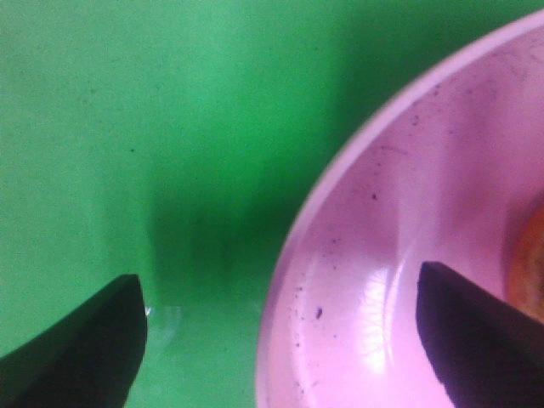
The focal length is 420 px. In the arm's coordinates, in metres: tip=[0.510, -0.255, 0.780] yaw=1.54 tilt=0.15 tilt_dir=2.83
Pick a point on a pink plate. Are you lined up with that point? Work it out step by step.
Pink plate: at (439, 180)
Where the gripper would land: (269, 276)
Gap right in the picture: about 0.049 m
Gap up in the picture: about 0.032 m
Picture right, in the arm's axes = (cos(yaw), sin(yaw)) = (cos(1.54), sin(1.54)) = (0.031, 1.000)
Picture up, in the arm's axes = (-sin(yaw), cos(yaw)) = (-1.000, 0.031)
Move = gap right * picture right + gap up * picture up = 0.049 * (0.031, 1.000) + 0.032 * (-1.000, 0.031) = (-0.030, 0.050) m
Target = tip + move = (0.510, -0.255) + (-0.030, 0.050) = (0.480, -0.205) m
Length of the move = sqrt((-0.030)^2 + 0.050^2) = 0.058 m
Lined up (within 0.02 m)? 0.058 >= 0.02, so no
